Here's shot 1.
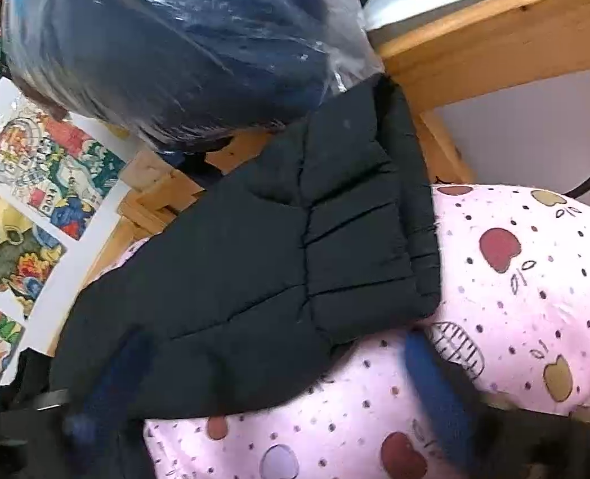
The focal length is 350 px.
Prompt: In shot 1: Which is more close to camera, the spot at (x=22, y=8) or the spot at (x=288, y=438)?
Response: the spot at (x=288, y=438)

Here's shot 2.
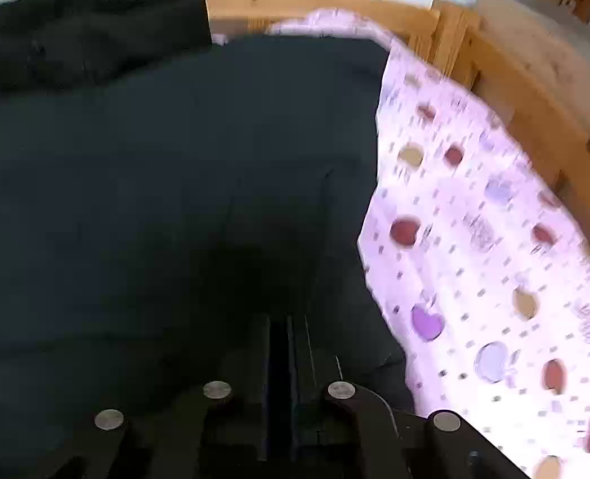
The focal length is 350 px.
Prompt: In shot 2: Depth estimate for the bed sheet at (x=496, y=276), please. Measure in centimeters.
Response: approx. 15.7 cm

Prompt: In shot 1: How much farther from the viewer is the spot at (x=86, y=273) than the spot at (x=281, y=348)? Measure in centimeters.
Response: approx. 67.4 cm

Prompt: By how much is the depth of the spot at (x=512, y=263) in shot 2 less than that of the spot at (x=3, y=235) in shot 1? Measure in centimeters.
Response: 48.8 cm

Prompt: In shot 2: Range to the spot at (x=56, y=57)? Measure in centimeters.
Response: approx. 20.4 cm

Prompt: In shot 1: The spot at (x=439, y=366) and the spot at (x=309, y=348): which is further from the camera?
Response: the spot at (x=309, y=348)

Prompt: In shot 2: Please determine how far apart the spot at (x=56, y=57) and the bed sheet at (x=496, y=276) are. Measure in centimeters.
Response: approx. 34.3 cm

